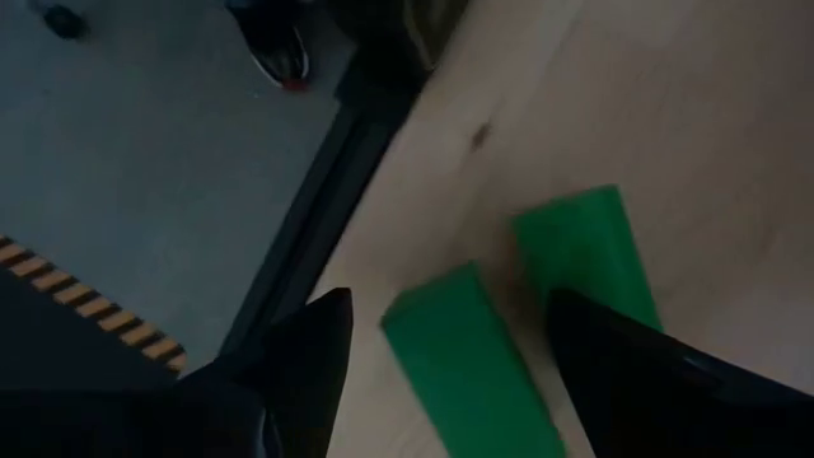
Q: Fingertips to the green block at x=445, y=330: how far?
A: Estimated at 0.008 meters.
